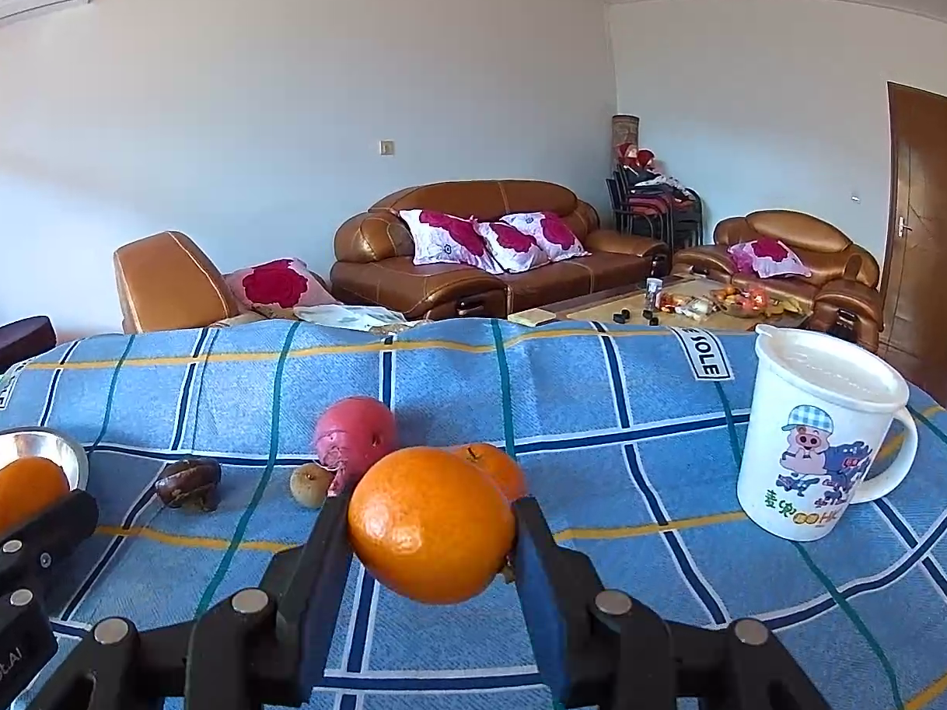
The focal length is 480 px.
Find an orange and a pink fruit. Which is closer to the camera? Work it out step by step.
Orange: at (431, 526), depth ≈ 9.9 cm
Pink fruit: at (354, 432), depth ≈ 26.5 cm
Compare the depths: 9.9 < 26.5
Answer: orange
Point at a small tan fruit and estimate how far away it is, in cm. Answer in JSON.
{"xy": [311, 481], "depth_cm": 25.6}
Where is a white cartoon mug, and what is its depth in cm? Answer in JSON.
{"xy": [825, 407], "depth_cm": 16.6}
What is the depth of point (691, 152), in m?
3.301
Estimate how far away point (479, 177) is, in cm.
307.8
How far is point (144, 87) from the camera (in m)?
1.725
